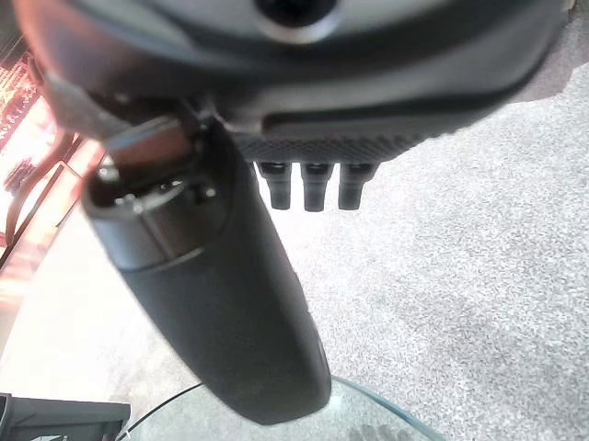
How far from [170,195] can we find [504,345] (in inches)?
20.21

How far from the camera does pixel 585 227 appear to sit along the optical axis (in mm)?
396

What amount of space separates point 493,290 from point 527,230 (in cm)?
11.2

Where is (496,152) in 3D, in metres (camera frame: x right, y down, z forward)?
(0.384, -0.145, 0.526)

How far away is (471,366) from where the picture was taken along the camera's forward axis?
0.416 metres

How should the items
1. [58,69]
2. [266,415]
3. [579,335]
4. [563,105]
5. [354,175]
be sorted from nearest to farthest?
1. [58,69]
2. [266,415]
3. [354,175]
4. [579,335]
5. [563,105]

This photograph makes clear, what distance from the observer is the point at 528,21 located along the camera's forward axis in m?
0.047

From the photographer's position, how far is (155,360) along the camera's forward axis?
2.799 feet

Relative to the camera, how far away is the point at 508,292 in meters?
0.422

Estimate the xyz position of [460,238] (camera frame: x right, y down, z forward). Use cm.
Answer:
(30.0, 1.8, 49.8)

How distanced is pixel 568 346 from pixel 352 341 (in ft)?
1.022

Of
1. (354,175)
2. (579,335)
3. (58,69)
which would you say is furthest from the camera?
(579,335)

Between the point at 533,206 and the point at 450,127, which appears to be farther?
the point at 533,206

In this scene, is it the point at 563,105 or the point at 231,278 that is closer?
the point at 231,278

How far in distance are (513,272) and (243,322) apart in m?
0.508

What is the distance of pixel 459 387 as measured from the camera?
41.3 cm

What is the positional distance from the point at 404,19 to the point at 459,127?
29mm

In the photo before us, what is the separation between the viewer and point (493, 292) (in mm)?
434

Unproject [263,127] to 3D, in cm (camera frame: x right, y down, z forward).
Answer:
(-0.6, -2.1, 5.9)

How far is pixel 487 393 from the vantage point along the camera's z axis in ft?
1.284

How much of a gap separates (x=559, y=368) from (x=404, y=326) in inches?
8.02

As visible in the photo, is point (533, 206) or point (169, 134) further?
point (533, 206)

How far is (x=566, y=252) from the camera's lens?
15.70 inches
